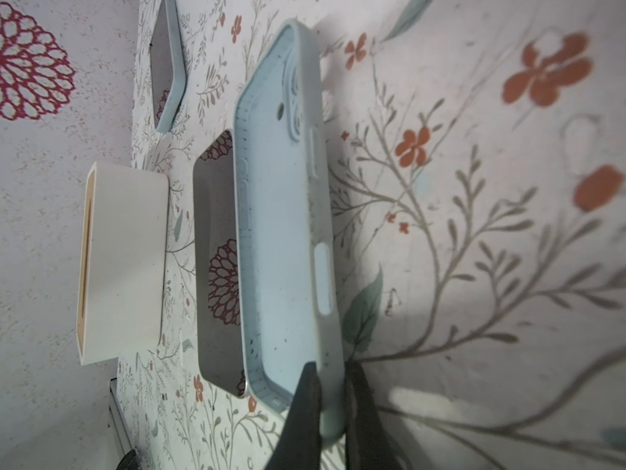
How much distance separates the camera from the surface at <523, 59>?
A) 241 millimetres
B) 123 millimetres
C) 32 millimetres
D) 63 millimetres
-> D) 63 millimetres
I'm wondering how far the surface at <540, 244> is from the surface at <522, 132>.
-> 27 millimetres
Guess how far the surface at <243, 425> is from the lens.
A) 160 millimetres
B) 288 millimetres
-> A) 160 millimetres
